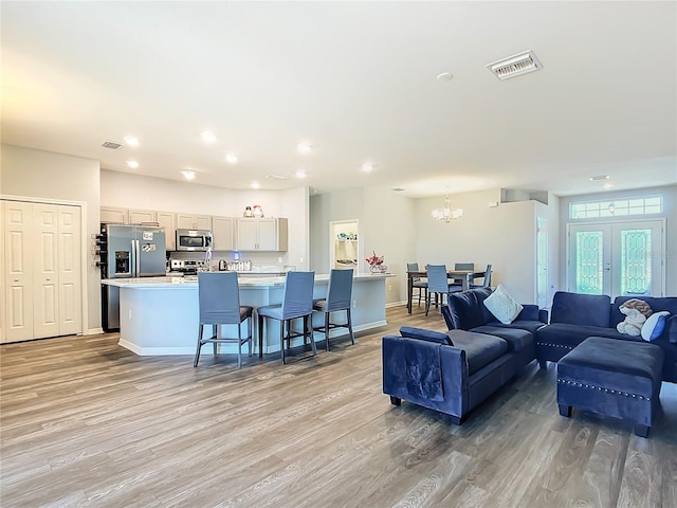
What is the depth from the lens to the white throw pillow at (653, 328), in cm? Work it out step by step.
Edge pixels: (662, 311), (647, 341)
Physical size parallel to the image plane ~ 30.1 cm
Size in the image = sqrt((662 - 647)**2 + (341 - 311)**2) = 34 px
Focal length ~ 370 px
Depth = focal length * physical size / size in the image = 370 * 30.1 / 34 = 327.6 cm
